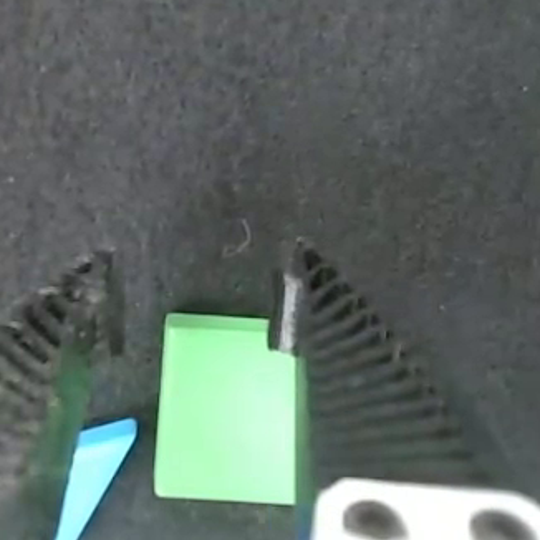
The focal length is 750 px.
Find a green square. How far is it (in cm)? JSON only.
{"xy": [229, 411], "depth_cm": 13.9}
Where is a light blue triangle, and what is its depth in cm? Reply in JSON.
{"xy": [91, 467], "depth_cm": 13.9}
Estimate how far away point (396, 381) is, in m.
0.097
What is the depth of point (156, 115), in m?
0.140
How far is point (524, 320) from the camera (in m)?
0.146
